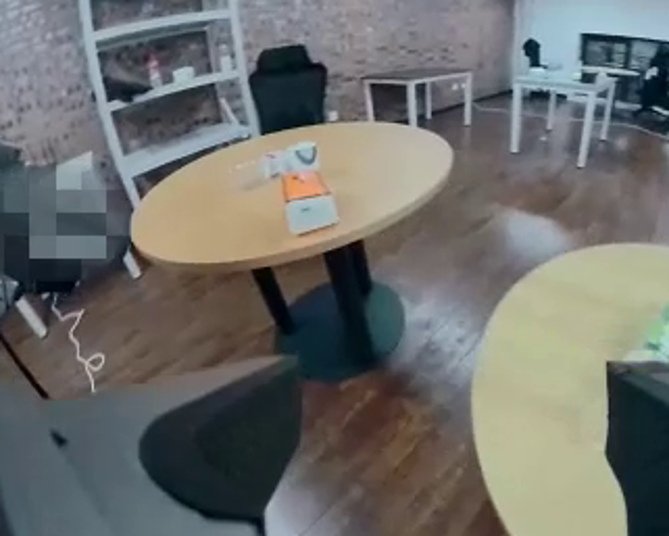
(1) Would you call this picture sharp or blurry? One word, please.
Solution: Blurry
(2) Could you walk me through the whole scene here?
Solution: This is an indoor room with brick walls and a shiny brown floor. A round wooden table on a dark pedestal base stands near the middle with a few items on it, and part of another rounded table shows at the right. A pale shelf leans by the brick wall, with a black chair beside it and white-legged tables further back.
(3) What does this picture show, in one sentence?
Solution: It shows a room with round wooden tables, dark chairs, a shelf and a brick wall, seen from a camera between two gripper jaws.
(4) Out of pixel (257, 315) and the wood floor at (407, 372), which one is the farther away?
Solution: Pixel (257, 315).
